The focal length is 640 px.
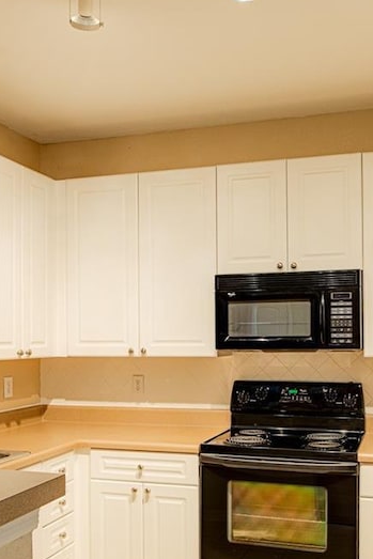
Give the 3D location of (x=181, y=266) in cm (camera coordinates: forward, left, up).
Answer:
(343, 3, 6)

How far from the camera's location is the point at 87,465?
3.17m

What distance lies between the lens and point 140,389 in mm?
3737

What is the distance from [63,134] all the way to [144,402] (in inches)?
64.9

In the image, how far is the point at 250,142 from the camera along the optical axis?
143 inches

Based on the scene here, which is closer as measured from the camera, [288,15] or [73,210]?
[288,15]

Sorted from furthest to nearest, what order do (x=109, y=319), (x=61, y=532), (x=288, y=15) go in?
(x=109, y=319) > (x=61, y=532) > (x=288, y=15)

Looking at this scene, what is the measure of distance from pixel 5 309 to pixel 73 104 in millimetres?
1101

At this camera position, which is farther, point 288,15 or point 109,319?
point 109,319

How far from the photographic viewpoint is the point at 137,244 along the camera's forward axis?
3519mm

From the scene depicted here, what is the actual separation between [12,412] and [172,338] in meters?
1.07

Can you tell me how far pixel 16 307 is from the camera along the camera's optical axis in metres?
3.31

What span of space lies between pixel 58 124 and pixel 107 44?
1.12 meters

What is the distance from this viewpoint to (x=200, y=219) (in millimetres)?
3416

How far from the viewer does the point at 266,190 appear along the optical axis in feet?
10.8

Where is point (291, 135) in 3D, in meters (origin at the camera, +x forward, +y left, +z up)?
(3.55, -0.58, 0.78)

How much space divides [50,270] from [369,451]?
1.98 meters

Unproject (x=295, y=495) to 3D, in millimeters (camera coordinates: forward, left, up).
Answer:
(2775, -488, -967)

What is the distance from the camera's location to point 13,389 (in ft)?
12.2

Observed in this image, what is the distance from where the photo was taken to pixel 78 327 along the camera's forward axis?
3.60m

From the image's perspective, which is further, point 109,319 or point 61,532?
point 109,319

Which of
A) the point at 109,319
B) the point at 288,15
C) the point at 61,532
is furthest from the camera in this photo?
the point at 109,319

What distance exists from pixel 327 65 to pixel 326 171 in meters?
0.52
